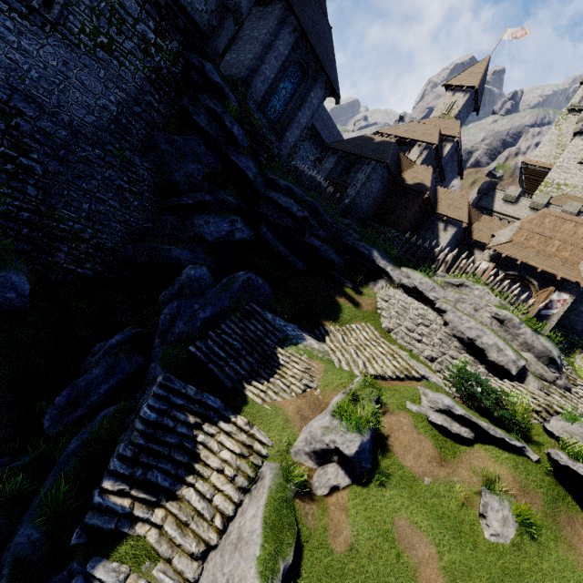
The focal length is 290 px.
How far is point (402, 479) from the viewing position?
8.70 meters

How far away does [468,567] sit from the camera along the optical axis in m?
7.03

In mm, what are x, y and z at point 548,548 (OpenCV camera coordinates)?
(6652, 6652, 7535)

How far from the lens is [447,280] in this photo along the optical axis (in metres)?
17.4

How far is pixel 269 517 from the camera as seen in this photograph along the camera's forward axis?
22.5ft

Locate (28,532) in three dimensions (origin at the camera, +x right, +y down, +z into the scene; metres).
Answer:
(-5.49, 5.03, 6.09)

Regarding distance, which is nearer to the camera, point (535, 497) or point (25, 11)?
point (535, 497)

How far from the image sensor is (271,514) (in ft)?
22.9

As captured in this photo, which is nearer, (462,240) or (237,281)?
(237,281)

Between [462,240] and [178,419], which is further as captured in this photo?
[462,240]

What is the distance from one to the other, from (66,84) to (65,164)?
10.4 ft

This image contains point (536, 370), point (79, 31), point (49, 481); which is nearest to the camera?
point (49, 481)

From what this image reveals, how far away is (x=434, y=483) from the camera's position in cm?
870

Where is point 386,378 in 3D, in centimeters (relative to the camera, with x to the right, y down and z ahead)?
(390, 356, 1193)

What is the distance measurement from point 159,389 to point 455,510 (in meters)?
9.03

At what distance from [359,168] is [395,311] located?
1384 cm

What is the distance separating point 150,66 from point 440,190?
25.3 metres

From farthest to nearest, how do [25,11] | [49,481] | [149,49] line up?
1. [149,49]
2. [25,11]
3. [49,481]

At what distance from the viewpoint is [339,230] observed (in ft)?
64.1

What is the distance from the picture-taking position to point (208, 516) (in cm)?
720

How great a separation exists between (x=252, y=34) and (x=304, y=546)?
23175 millimetres

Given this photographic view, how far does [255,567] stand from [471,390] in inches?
320

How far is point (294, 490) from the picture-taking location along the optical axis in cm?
789
